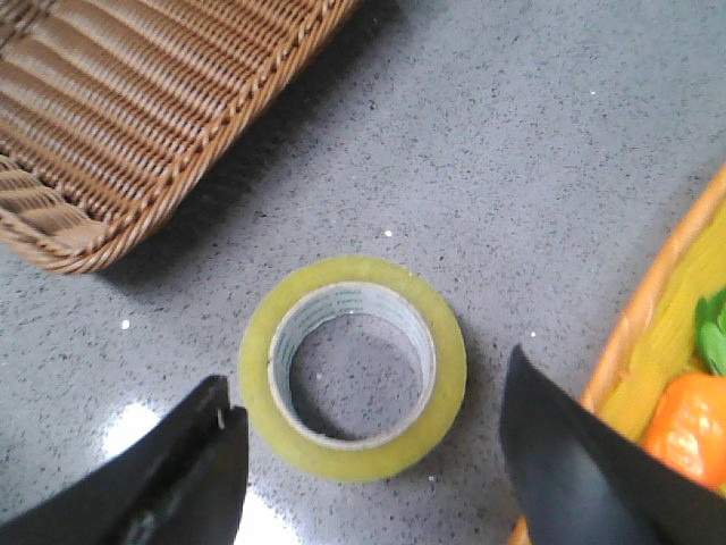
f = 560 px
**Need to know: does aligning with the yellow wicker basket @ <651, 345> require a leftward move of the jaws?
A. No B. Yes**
A. No

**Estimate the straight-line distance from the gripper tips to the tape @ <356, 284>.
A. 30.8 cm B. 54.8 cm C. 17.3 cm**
C. 17.3 cm

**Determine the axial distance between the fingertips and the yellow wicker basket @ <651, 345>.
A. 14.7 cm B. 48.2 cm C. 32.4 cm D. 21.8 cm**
A. 14.7 cm

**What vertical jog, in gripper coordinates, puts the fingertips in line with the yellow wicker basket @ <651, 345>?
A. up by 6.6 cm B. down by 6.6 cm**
B. down by 6.6 cm

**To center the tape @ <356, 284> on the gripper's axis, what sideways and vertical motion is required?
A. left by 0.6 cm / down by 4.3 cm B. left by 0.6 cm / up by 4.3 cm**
A. left by 0.6 cm / down by 4.3 cm

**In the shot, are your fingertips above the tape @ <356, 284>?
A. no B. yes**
A. no

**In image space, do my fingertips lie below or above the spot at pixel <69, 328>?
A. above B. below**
B. below

